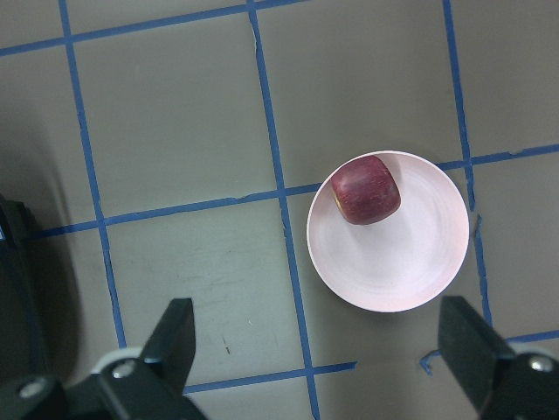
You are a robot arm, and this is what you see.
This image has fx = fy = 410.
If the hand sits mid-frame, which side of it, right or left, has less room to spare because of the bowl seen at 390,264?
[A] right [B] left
A
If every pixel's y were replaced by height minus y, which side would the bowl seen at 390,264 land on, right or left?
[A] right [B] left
A
